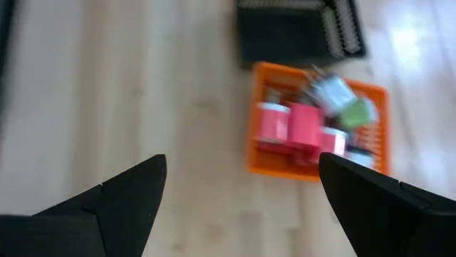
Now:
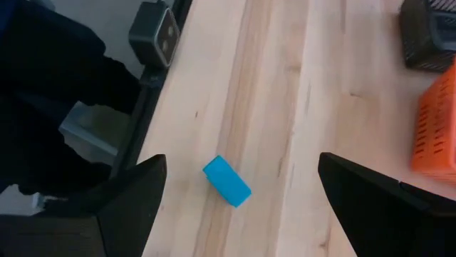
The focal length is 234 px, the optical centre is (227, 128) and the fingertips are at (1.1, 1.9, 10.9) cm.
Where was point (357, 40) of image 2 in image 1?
[199, 48]
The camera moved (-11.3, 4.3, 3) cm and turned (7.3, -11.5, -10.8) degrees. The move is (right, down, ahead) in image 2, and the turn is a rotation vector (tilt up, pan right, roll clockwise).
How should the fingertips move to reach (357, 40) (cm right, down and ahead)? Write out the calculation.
Same point in image 1: (199, 48)
Lens distortion: small
Corrected for the turn = (199, 48) rotated by (-7.3, 11.5, 10.8) degrees = (258, 81)
Shift in x = 258 − 357 = -99 px
Pixels from centre = 258 − 227 = 31 px
Depth = (focal length × move right − pixels from centre × move ahead) ÷ shift = (234 × (-11.3) − 31 × 3) ÷ (-99) = (-2644.2 − 93) ÷ (-99) = -2737.2 ÷ (-99) = 27.6 cm
Right of the camera ≈ 15.6 cm
Down from the camera ≈ -10.6 cm
Offset = (right, down, depth) − fingertips = (15.6, -10.6, 27.6) − (1.1, 1.9, 10.9) = (14.5, -12.5, 16.7) cm
Would closing now pinch that exact spot? no
